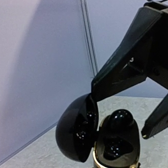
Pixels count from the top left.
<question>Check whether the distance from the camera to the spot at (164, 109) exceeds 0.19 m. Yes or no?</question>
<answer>No.</answer>
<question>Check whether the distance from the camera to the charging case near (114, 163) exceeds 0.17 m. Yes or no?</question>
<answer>No.</answer>
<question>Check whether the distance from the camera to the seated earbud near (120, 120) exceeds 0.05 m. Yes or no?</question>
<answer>Yes.</answer>
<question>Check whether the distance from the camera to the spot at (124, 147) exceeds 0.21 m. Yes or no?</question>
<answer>No.</answer>
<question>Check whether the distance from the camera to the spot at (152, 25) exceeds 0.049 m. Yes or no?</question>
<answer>Yes.</answer>
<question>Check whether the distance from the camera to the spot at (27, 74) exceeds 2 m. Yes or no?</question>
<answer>No.</answer>
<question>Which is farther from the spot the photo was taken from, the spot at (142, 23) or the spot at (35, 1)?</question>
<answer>The spot at (35, 1).</answer>
